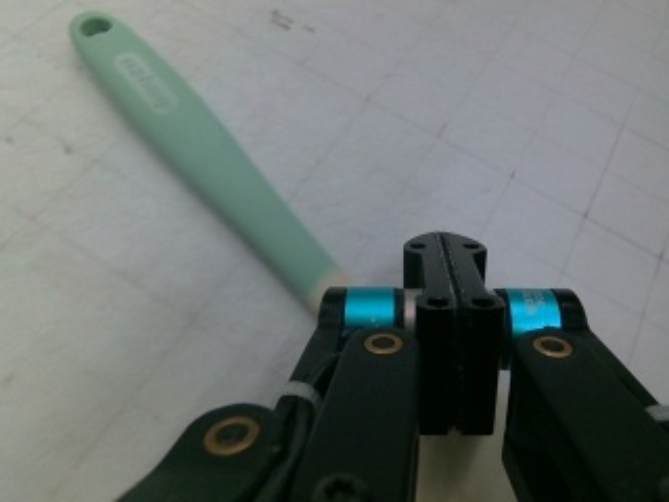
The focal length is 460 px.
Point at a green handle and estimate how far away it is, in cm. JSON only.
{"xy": [205, 157], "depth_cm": 12.1}
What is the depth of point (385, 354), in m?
0.067
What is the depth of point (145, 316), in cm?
10.3
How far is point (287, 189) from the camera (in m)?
0.122
